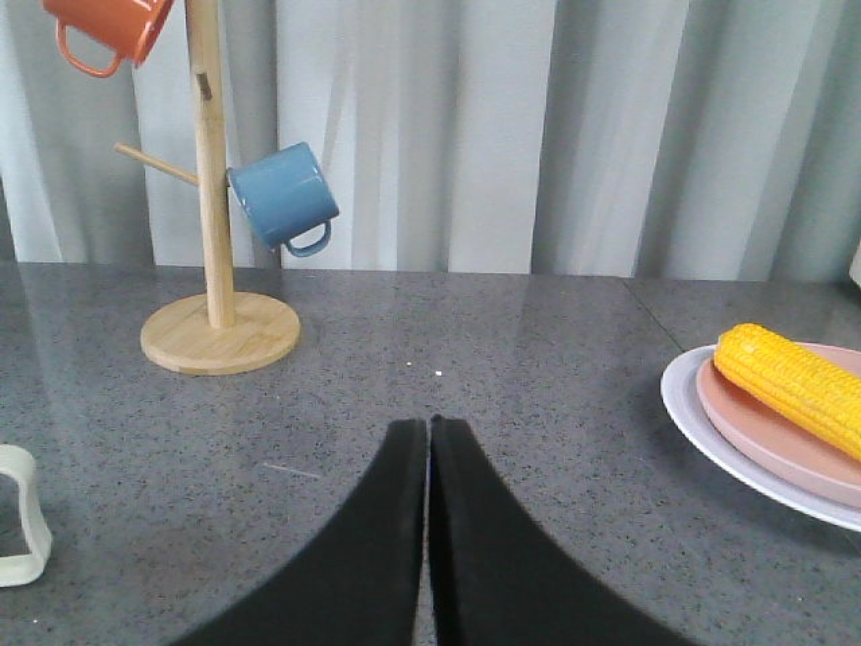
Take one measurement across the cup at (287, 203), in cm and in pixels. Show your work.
Real size ≈ 6.5 cm
Edges: (249, 221), (327, 186)
Size in the image = √((327 − 249)² + (221 − 186)²) = 85 px
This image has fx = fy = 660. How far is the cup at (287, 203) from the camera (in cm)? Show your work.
Depth = focal length × real size ÷ size in the image = 660 × 6.5 ÷ 85 = 50.5 cm
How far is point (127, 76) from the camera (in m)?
0.660
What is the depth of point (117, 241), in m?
0.725
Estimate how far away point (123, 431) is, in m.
0.459
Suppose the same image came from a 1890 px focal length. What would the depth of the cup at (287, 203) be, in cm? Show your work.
Depth = focal length × real size ÷ size in the image = 1890 × 6.5 ÷ 85 = 144.5 cm
